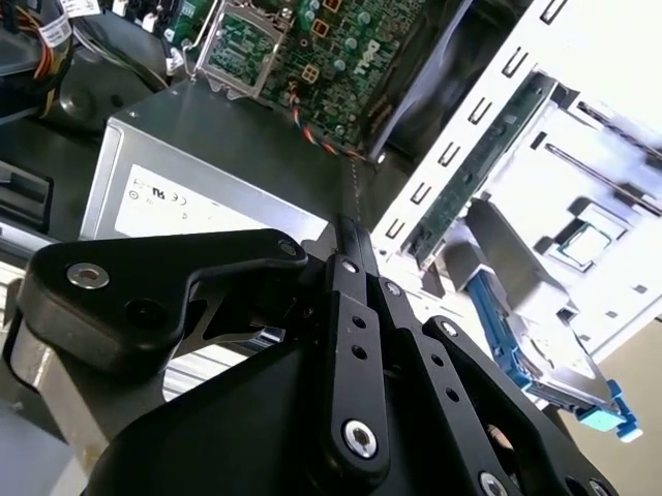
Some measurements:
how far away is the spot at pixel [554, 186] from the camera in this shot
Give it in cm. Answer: Approximately 36.7 cm.
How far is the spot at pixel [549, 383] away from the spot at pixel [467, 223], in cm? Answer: Approximately 15.7 cm.
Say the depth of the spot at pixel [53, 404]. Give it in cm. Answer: Approximately 6.7 cm.
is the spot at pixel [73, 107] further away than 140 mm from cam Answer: Yes.
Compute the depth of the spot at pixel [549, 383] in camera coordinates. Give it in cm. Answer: Approximately 29.1 cm.
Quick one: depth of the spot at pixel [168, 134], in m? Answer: Approximately 0.209 m.
